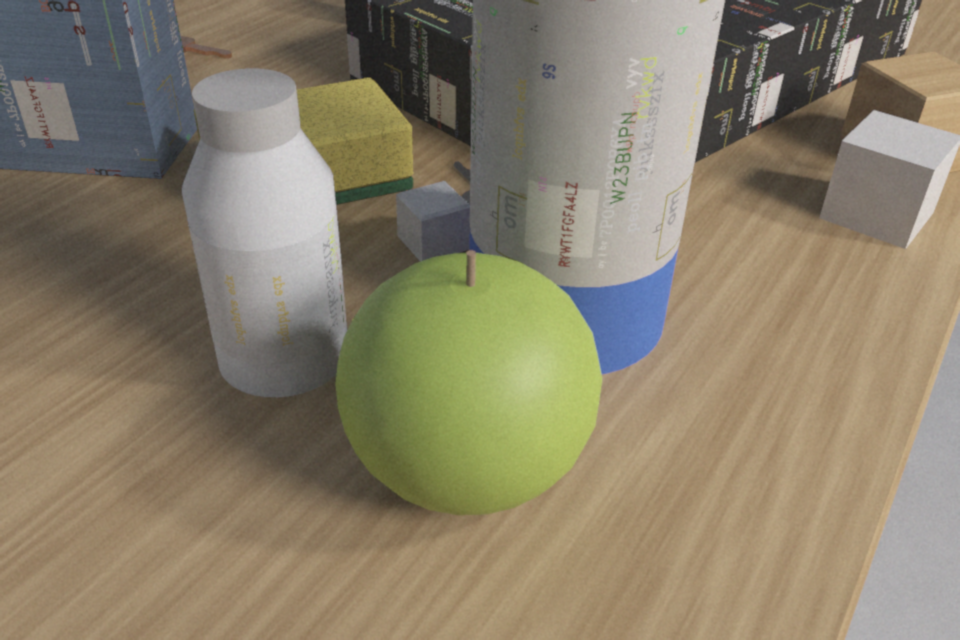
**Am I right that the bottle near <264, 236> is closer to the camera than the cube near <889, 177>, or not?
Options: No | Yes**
Yes

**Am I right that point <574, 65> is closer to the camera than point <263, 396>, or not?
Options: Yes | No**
Yes

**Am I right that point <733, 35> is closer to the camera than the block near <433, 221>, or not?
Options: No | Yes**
No

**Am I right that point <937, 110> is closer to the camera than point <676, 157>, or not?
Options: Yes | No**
No

